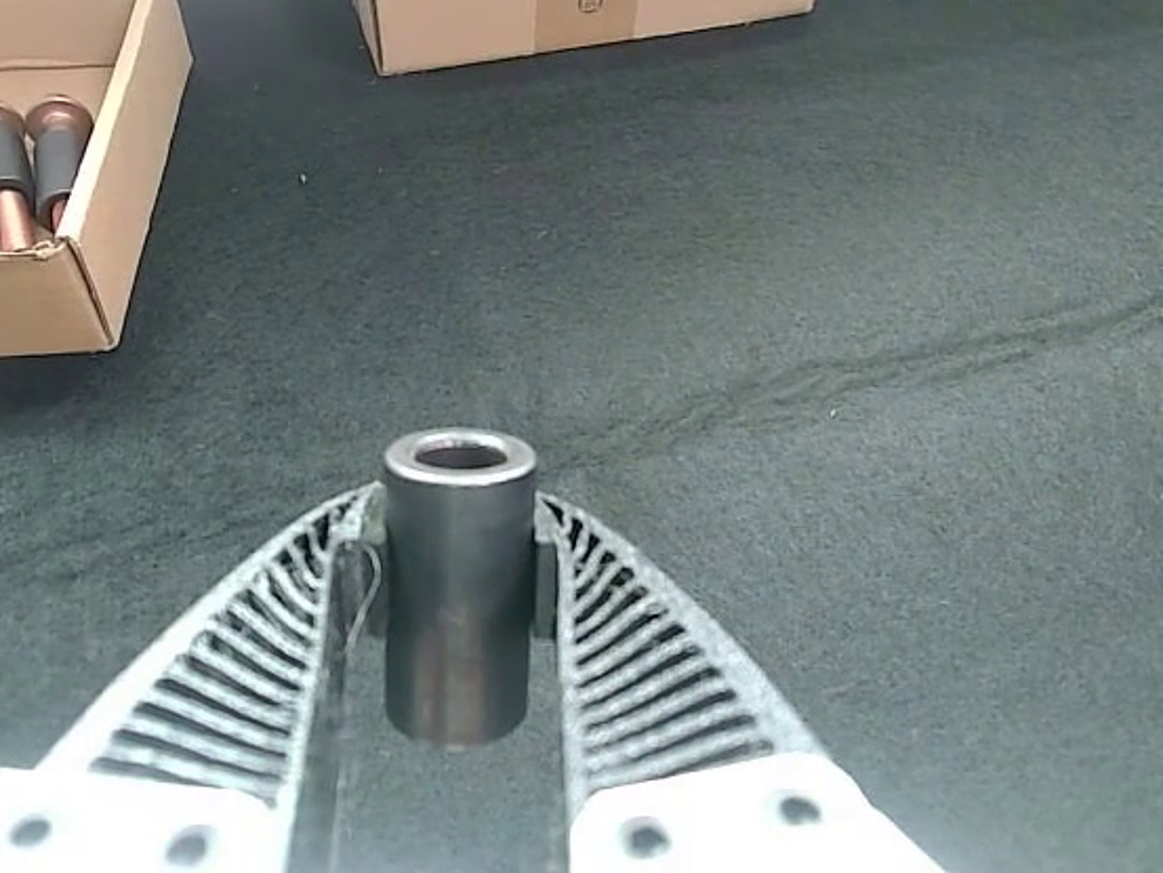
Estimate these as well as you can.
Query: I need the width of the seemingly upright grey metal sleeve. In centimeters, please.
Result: About 1.8 centimeters.
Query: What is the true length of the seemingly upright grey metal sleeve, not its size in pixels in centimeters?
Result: About 4.0 centimeters.
